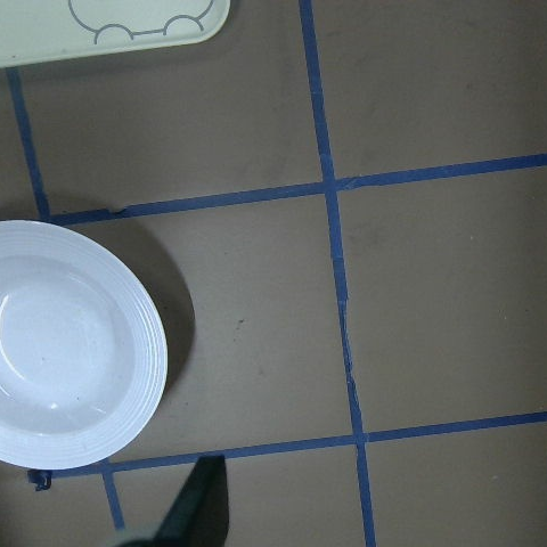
side offset the white round plate at x=138, y=343	Left by 19 cm
distance from camera to the white round plate at x=138, y=343	45 cm
